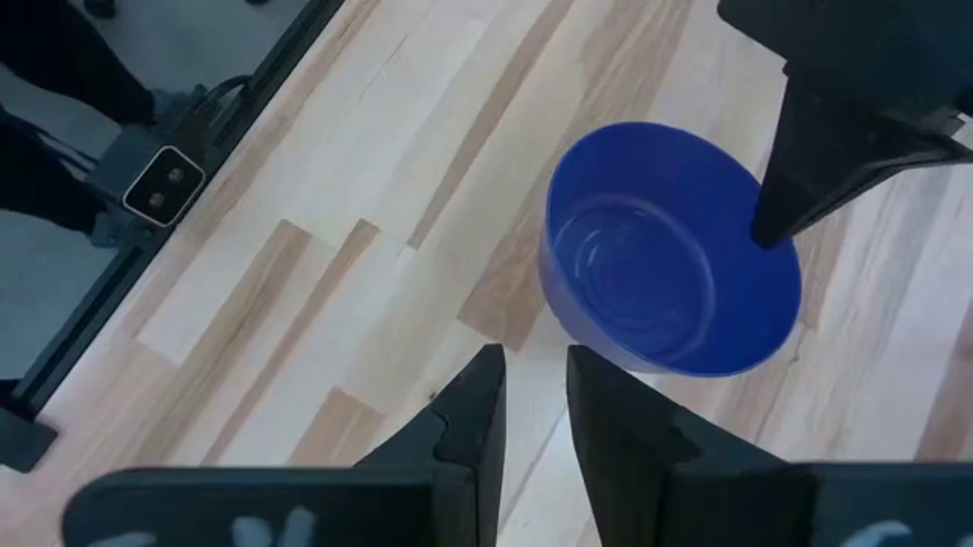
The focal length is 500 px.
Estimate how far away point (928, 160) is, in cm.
19.0
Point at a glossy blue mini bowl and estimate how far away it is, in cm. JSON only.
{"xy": [674, 297], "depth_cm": 23.4}
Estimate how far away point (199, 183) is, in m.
0.307
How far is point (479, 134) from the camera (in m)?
0.341
